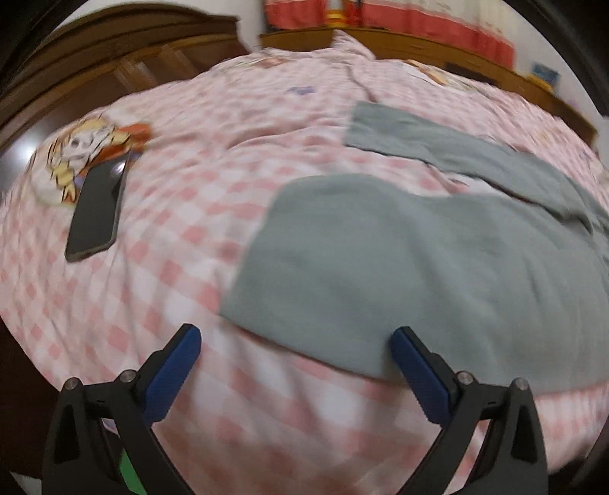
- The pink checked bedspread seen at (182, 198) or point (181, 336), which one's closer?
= point (181, 336)
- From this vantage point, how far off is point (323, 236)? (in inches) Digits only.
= 5.6
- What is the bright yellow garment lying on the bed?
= The garment on the bed is grey, not yellow, and it looks like a pair of pants.
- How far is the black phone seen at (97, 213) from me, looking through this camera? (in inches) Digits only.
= 7.8
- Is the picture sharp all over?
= No, parts of it are blurry, including the grey cloth and the bedding near the gripper.
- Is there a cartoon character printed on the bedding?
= Yes, there is.
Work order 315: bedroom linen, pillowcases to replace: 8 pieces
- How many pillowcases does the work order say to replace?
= 8 pieces
